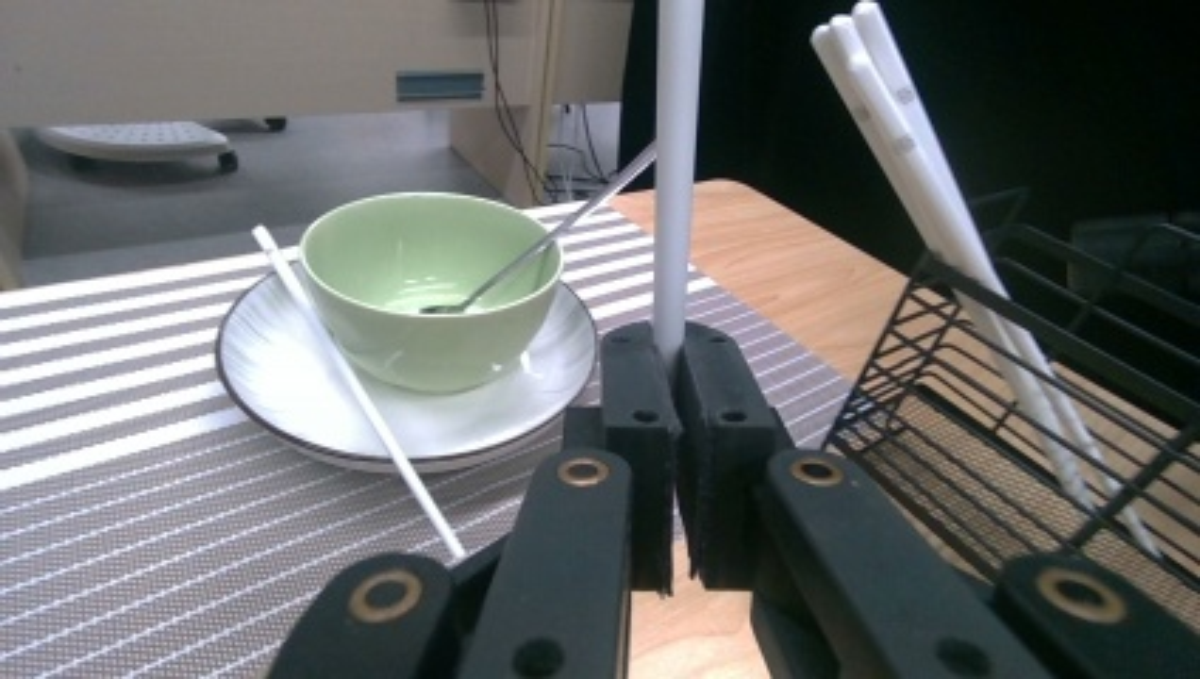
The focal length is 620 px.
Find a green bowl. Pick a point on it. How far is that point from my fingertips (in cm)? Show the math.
Where the fingertips would meet: pixel (653, 380), depth ≈ 11.4 cm
Green bowl: pixel (403, 250), depth ≈ 33.5 cm
Ahead = object depth - fingertip depth = 33.5 - 11.4 = 22.1 cm
Right of the fingertips ≈ -11.8 cm
Down from the fingertips ≈ -5.6 cm
Total distance = sqrt(ahead^2 + right^2 + down^2) = sqrt(22.1^2 + (-11.8)^2 + (-5.6)^2) = 25.7 cm
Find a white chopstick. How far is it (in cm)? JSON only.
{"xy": [261, 233], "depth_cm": 33.7}
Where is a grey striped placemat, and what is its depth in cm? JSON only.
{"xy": [182, 530], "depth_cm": 23.6}
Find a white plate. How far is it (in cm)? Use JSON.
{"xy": [457, 431], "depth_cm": 28.7}
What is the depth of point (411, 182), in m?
1.81
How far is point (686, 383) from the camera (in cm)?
9.4
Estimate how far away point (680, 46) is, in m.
0.09
